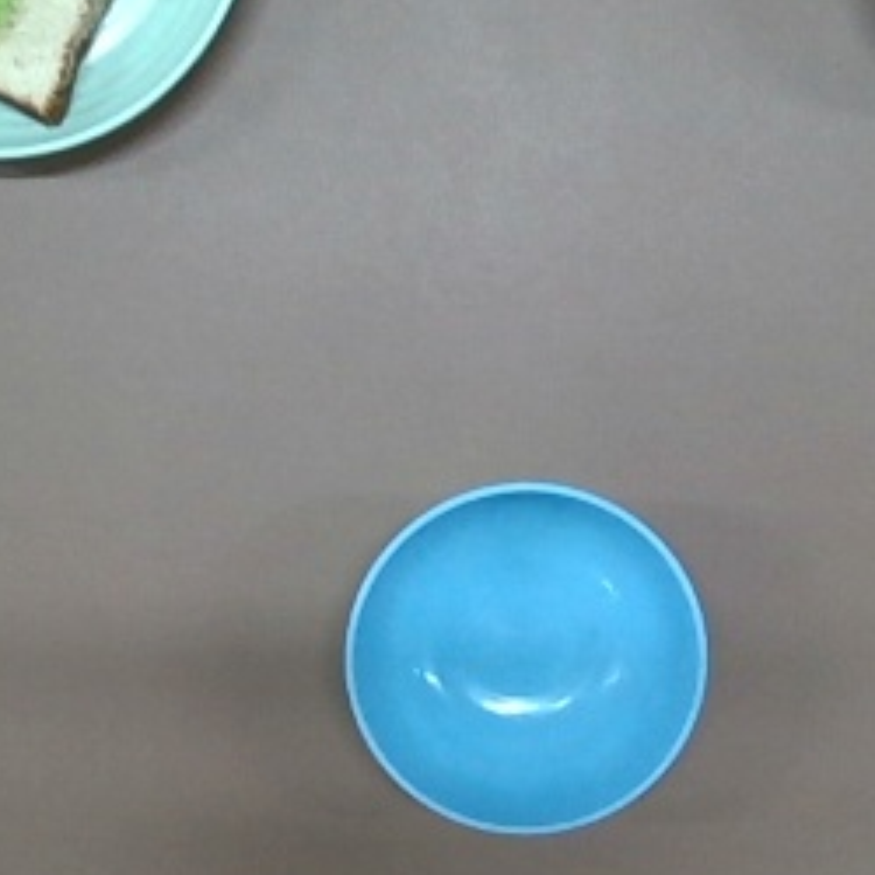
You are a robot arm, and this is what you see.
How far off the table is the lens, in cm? 54.7 centimeters.
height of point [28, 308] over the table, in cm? 0.0 centimeters.
